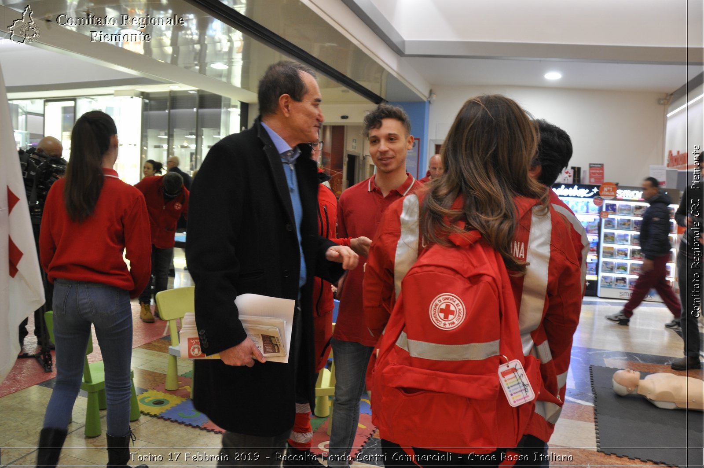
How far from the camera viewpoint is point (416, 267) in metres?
1.27

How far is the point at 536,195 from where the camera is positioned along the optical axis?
1.43 m

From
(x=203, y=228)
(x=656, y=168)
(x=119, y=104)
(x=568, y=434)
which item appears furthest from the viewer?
(x=119, y=104)

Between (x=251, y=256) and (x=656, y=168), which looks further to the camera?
(x=656, y=168)

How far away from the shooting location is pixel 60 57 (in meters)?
9.07

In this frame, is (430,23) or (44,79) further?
(44,79)

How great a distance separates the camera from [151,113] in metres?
11.0

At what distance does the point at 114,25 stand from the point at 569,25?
6153 millimetres

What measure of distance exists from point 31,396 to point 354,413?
8.93 feet

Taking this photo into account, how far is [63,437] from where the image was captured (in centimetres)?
241

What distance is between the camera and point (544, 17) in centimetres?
742

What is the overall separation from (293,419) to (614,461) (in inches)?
99.8

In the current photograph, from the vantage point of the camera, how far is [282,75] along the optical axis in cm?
176

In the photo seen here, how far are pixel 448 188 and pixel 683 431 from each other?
3460mm

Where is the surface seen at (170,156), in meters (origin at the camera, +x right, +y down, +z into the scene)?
(-4.08, -1.75, 11.32)

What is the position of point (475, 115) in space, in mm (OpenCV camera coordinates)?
(348, -335, 1418)

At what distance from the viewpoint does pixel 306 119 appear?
5.84ft

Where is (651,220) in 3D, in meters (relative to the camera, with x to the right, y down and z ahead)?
(4.09, -0.18, 6.88)

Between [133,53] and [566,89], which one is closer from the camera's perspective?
[133,53]

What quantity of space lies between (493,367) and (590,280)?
32.1ft

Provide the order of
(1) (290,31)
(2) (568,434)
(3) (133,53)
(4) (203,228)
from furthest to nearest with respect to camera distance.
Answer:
(3) (133,53) → (1) (290,31) → (2) (568,434) → (4) (203,228)

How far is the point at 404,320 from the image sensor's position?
4.25 ft

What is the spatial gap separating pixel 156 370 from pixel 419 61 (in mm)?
6699
